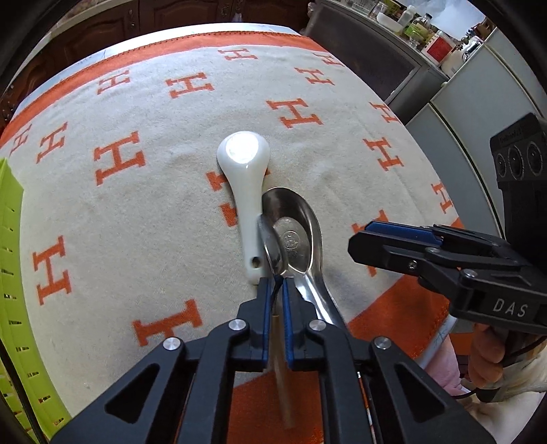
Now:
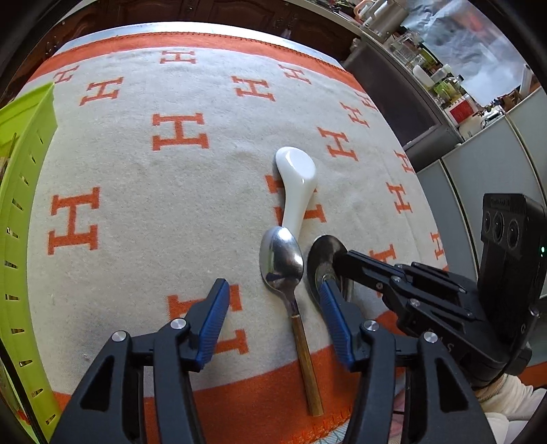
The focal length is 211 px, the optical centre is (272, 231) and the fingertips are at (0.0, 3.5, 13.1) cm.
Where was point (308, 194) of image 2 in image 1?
[258, 179]
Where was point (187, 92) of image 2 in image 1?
[122, 114]
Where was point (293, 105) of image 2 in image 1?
[235, 87]
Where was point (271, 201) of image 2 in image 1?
[215, 200]
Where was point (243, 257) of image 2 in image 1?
[193, 269]
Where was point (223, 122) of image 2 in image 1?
[157, 132]
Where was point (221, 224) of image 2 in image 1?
[166, 240]
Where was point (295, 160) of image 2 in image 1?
[235, 146]
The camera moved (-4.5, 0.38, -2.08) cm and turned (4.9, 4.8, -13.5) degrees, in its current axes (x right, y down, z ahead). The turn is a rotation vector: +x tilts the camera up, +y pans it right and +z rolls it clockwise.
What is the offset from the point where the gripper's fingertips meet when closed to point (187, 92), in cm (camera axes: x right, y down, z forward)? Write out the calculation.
Match in image 1: (122, 114)
Lens distortion: too large to triangulate
Estimated depth ≈ 16.3 cm
Right of the camera ≈ -8.5 cm
Down from the camera ≈ -13.8 cm
From the fingertips = (right, down, depth) − fingertips = (-8.5, -13.8, 16.3) − (0.0, 3.5, 13.1) = (-8.5, -17.3, 3.2) cm
Between the fingers? no
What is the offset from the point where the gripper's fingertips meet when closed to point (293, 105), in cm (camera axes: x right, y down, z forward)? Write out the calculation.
Match in image 1: (235, 87)
Lens distortion: too large to triangulate
Estimated depth ≈ 21.7 cm
Right of the camera ≈ 2.5 cm
Down from the camera ≈ -14.9 cm
From the fingertips = (right, down, depth) − fingertips = (2.5, -14.9, 21.7) − (0.0, 3.5, 13.1) = (2.5, -18.4, 8.6) cm
Between the fingers? no
